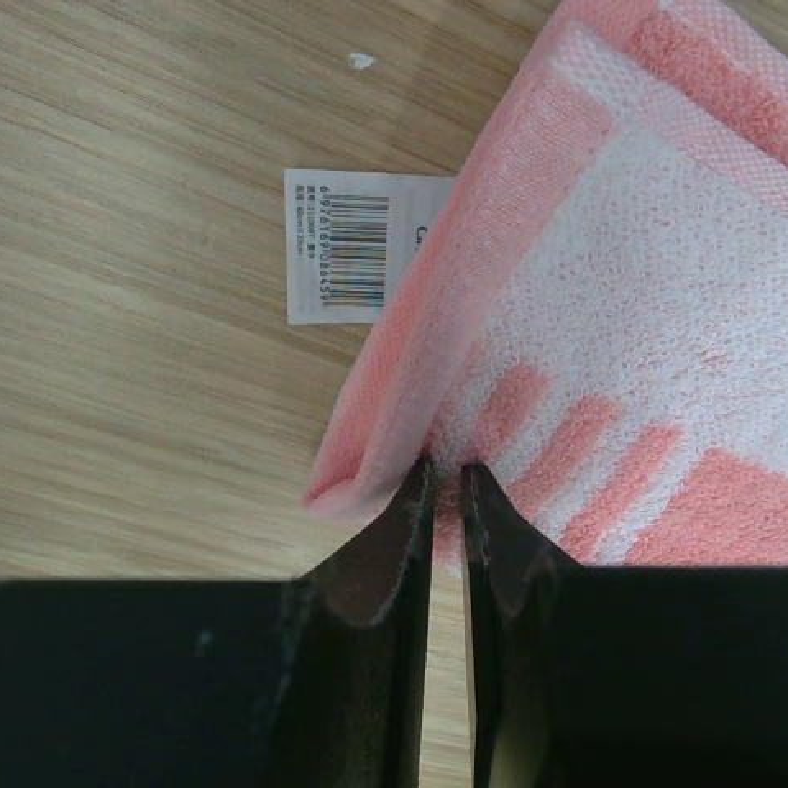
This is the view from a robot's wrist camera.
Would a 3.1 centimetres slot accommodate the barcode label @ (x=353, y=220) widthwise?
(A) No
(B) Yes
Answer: (B)
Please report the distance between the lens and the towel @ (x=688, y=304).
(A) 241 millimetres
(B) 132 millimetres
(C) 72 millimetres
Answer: (B)
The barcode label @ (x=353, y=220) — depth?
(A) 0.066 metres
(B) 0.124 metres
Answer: (B)
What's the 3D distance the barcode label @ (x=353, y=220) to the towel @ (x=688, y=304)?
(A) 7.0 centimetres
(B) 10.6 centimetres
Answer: (A)
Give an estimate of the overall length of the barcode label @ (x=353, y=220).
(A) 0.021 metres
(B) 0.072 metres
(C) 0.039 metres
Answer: (A)
